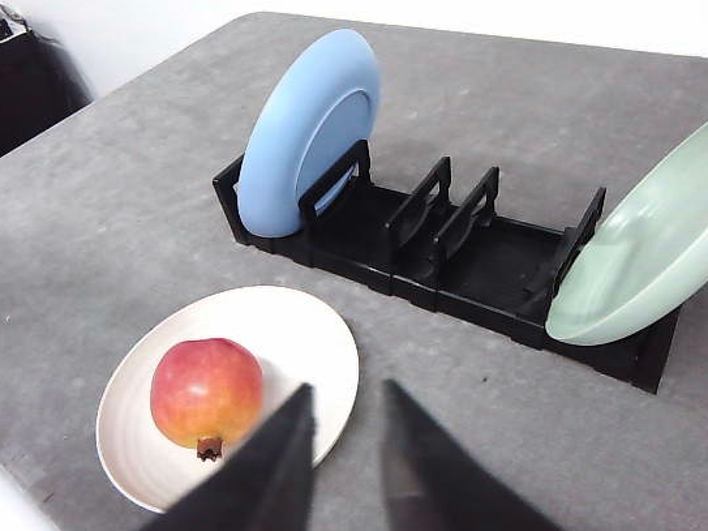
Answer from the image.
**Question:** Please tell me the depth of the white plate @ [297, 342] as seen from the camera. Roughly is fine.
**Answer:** around 48 centimeters

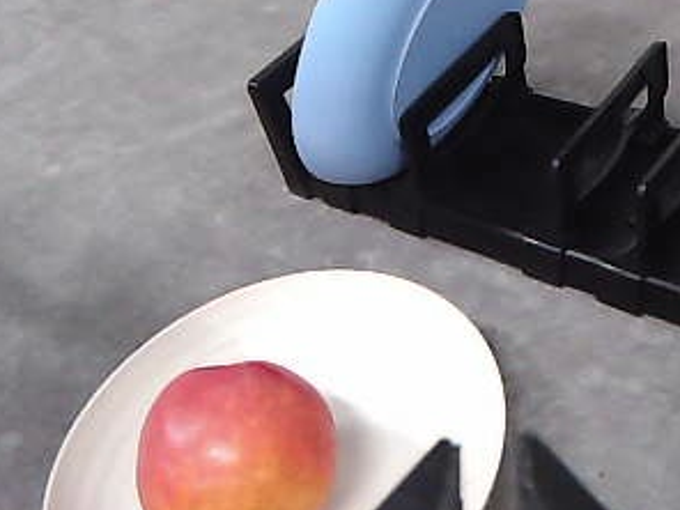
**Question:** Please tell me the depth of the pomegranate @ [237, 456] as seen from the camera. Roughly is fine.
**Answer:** around 41 centimeters

